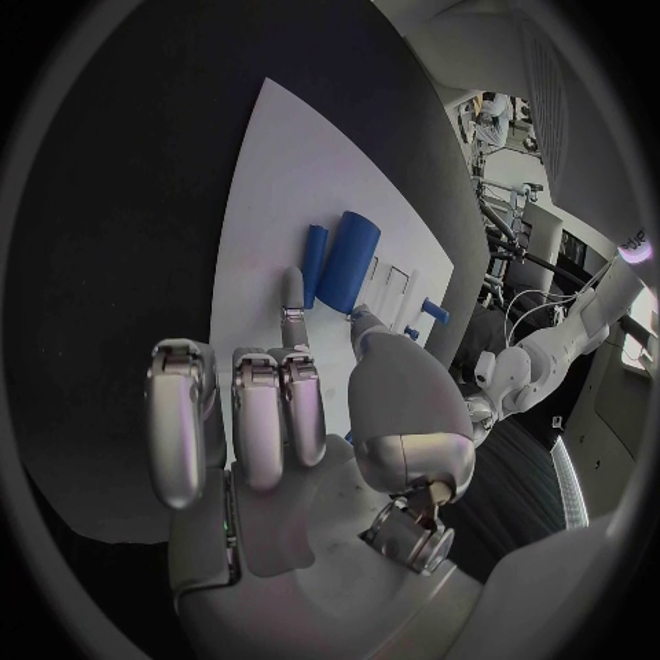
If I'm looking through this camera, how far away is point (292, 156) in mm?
About 103 mm.
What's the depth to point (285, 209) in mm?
About 117 mm.
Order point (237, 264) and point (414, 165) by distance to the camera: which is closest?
Point (237, 264).
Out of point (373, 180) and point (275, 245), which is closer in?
Point (275, 245).
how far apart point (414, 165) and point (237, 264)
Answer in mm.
About 207 mm.
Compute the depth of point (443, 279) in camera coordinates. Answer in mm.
About 302 mm.
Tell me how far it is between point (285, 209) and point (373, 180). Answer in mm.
About 88 mm.
